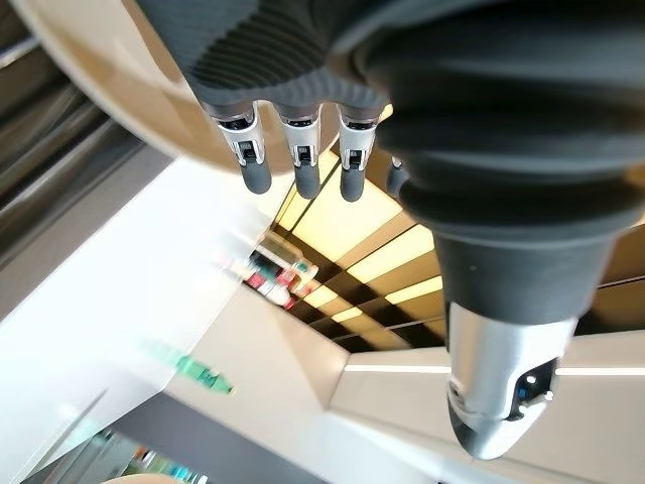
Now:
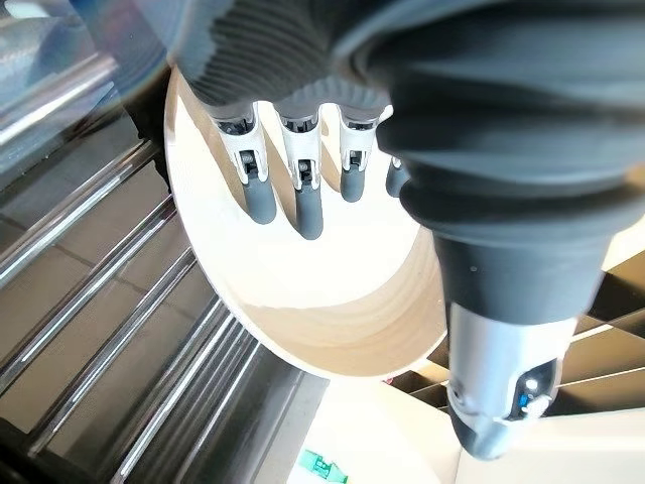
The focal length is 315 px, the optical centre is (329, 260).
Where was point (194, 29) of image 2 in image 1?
moved
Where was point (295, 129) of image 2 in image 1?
moved
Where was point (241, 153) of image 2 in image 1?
moved
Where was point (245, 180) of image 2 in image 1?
moved
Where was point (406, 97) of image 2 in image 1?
on the gripper
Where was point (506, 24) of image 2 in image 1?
on the gripper
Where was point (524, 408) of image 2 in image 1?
on the gripper
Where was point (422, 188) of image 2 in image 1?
on the gripper
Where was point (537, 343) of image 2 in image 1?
on the gripper
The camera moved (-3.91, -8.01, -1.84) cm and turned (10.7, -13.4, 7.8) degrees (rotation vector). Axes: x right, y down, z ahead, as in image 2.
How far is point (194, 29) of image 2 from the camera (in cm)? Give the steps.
Same point in image 1: it moved, so can't triangulate
Estimated depth ≈ 6.8 cm
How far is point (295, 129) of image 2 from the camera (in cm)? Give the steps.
Same point in image 1: it moved, so can't triangulate
Estimated depth ≈ 12.6 cm
